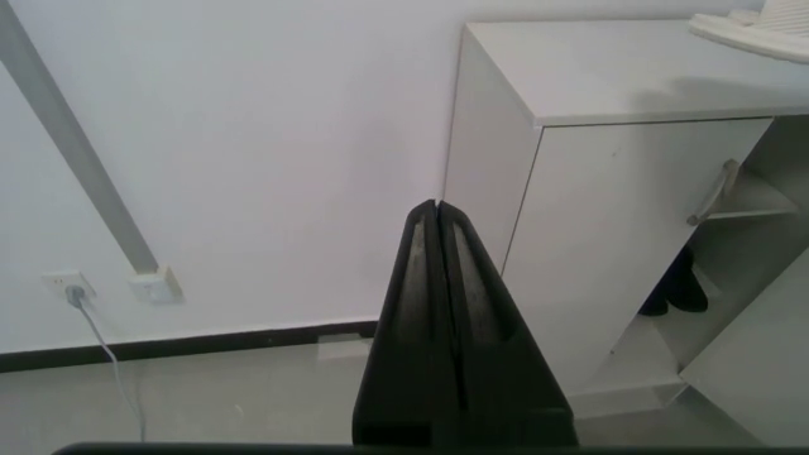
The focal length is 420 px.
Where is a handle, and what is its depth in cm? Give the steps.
Pixel: (731, 166)
Endpoints: (696, 225), (737, 163)
Span in pixels = √((737 - 696)² + (225 - 163)²) = 74 px
True span ≈ 8.7 cm
Distance = focal length × true span / span in pixels = 420 × 8.7 / 74 = 49.4 cm
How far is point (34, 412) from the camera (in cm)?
98.2
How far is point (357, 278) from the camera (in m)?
0.97
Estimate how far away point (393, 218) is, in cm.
85.5
